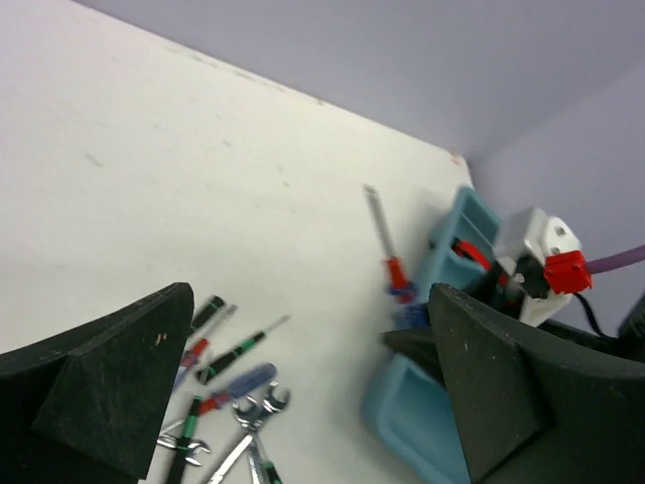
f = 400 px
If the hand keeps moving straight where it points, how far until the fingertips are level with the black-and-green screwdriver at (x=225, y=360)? 10.4 centimetres
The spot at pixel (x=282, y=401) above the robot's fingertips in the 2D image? no
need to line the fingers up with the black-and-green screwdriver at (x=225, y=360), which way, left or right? left
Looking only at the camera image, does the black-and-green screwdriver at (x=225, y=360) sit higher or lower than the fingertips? lower
